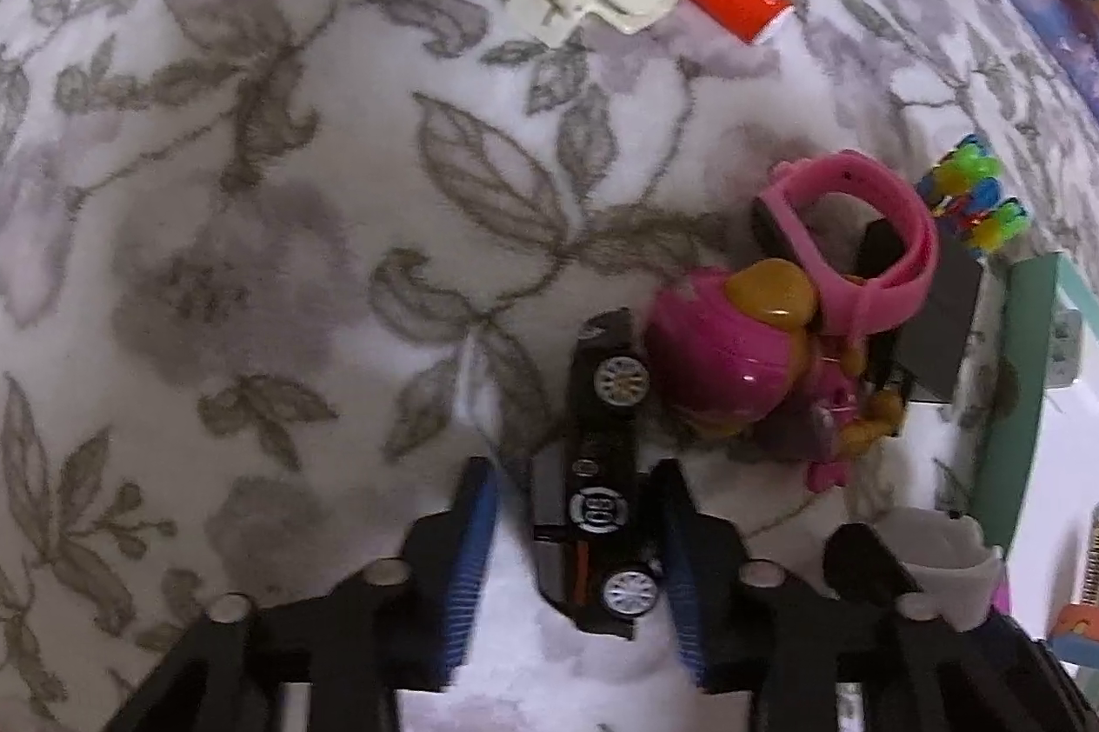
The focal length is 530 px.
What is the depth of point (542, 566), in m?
0.114
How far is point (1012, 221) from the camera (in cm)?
13.3
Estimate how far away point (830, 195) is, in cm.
16.1
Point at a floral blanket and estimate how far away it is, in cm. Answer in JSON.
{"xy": [241, 227], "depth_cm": 11.7}
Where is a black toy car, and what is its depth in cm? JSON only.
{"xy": [589, 533], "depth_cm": 10.6}
